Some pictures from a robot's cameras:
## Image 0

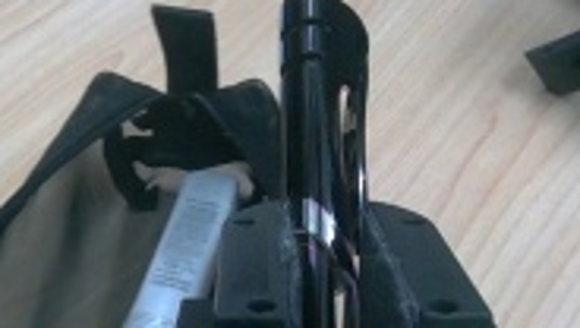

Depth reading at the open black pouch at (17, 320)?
23.1 centimetres
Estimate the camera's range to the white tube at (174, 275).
22.0 centimetres
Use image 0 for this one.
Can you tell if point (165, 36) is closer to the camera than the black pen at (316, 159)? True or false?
false
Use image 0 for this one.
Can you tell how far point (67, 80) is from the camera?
30.8 centimetres
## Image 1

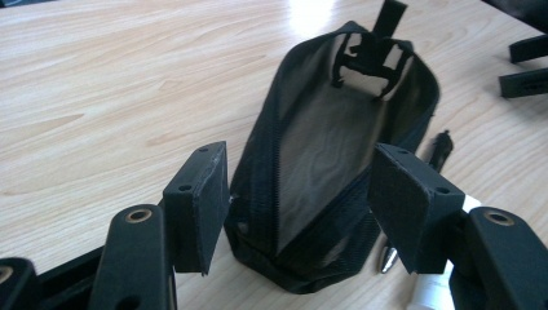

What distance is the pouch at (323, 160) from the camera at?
22.0 centimetres
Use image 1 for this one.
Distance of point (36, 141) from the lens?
20.5 centimetres
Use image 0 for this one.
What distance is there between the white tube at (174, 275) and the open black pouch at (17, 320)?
6.2 centimetres
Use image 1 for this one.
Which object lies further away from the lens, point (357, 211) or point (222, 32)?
point (222, 32)
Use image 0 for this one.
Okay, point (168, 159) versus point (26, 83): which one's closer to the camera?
point (168, 159)
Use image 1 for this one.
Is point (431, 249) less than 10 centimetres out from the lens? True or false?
true
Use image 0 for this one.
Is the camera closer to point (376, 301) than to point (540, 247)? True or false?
true
